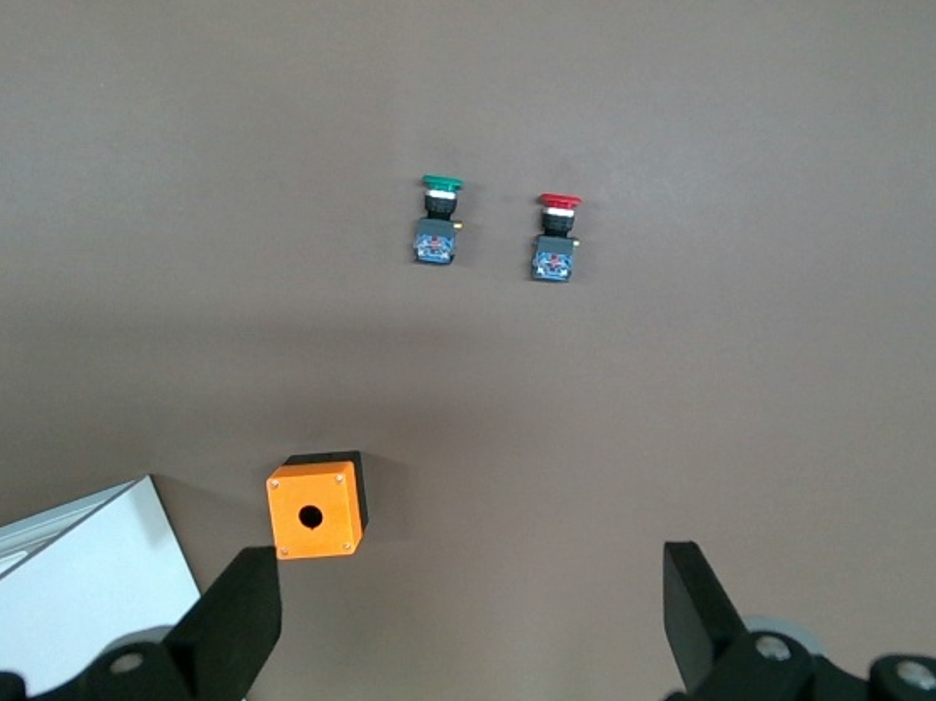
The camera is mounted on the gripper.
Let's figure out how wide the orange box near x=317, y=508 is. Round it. 8cm.
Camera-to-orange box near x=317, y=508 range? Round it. 59cm.
